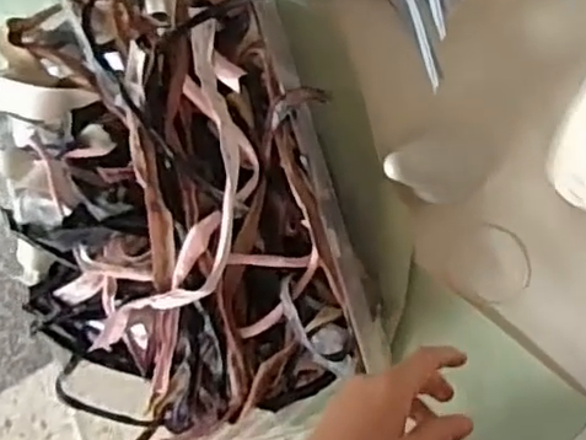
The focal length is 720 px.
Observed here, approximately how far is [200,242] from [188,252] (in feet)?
0.041

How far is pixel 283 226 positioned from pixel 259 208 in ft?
0.081

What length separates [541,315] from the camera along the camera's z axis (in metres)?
0.561

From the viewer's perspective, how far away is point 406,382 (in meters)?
0.405

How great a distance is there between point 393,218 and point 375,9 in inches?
6.89

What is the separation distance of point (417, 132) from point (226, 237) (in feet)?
0.577

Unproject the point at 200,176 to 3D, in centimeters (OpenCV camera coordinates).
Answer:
(-6.5, -3.4, 54.5)

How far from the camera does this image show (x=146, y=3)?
22.49 inches

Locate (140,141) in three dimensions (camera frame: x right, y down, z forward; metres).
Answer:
(-0.108, -0.059, 0.544)

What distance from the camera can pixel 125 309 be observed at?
603mm

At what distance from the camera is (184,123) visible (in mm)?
545

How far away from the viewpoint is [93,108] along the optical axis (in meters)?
0.567

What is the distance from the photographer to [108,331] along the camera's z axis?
613mm

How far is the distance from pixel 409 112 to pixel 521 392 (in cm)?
24.2

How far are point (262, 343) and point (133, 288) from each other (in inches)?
4.40

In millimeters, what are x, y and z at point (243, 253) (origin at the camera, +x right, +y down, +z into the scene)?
(-34, 23, 557)

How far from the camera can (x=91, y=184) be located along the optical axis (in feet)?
1.947

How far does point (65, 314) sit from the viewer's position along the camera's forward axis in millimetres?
621
